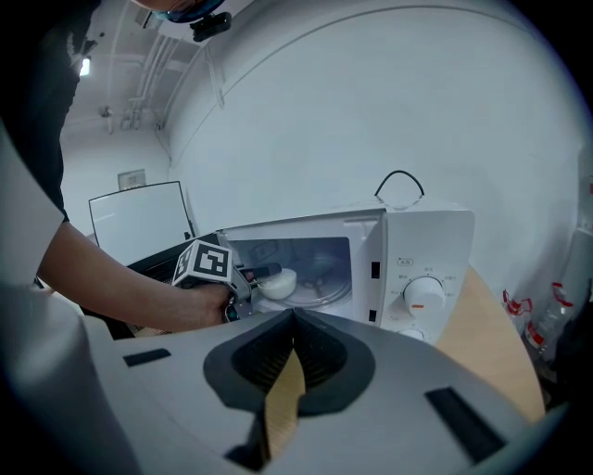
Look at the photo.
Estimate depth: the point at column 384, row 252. Approximately 4.8 in
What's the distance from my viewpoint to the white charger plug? This image doesn't seem to have a white charger plug in it.
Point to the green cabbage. I can't find the green cabbage in this picture.
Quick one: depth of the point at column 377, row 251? Approximately 5.6 in
